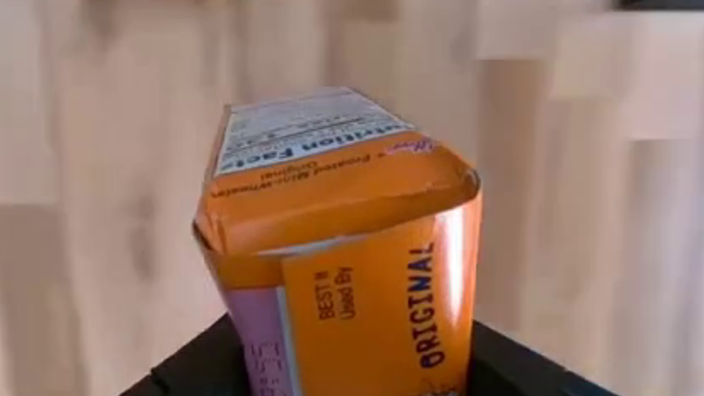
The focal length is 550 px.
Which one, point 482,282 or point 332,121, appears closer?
point 332,121

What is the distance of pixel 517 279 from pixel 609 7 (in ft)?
0.52

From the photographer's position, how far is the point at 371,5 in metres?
0.30

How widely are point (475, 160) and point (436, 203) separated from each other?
255 mm

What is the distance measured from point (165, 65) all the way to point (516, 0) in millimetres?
189

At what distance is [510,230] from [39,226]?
26.4cm

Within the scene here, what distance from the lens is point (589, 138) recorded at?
1.083ft

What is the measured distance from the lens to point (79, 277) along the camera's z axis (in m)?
0.29

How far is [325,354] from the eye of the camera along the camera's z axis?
7.5 cm

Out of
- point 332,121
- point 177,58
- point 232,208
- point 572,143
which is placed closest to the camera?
point 232,208

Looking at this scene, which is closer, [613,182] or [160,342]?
[160,342]

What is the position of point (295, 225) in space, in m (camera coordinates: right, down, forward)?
(-0.007, 0.004, 0.070)

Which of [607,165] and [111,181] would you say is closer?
[111,181]

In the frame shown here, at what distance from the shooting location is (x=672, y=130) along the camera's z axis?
33.8 centimetres

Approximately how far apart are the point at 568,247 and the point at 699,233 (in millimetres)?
83

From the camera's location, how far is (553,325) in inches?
13.57

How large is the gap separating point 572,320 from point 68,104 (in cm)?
31.5

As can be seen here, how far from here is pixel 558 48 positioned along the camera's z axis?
1.046 ft

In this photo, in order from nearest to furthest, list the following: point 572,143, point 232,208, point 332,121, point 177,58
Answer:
point 232,208, point 332,121, point 177,58, point 572,143

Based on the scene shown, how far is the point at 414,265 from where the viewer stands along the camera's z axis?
7.3 cm

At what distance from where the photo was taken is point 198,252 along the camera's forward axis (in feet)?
0.98

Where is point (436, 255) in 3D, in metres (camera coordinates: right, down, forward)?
(0.011, 0.008, 0.073)

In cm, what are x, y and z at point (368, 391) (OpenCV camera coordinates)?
(0.2, 2.7, 7.7)
